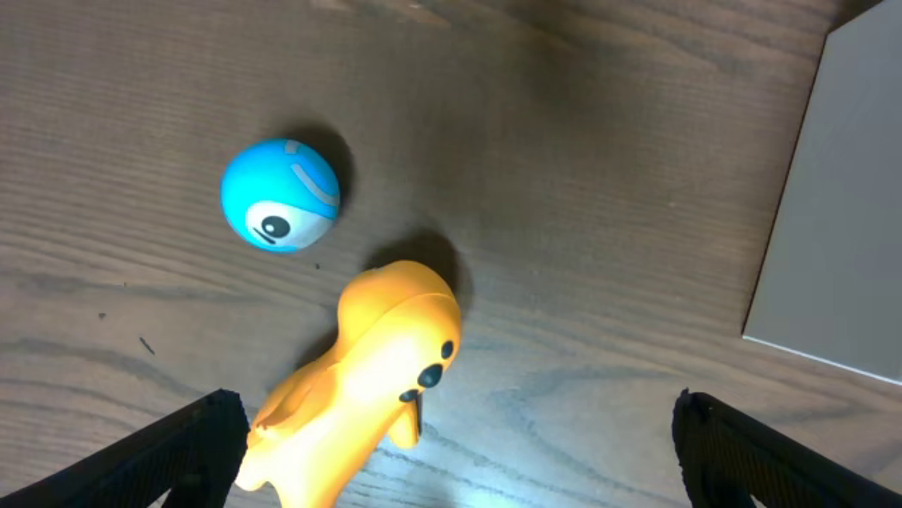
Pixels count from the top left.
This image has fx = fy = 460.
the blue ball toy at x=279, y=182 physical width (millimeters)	55
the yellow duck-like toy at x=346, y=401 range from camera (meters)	0.21
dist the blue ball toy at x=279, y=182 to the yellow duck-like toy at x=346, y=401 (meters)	0.11
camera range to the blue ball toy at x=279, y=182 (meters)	0.22
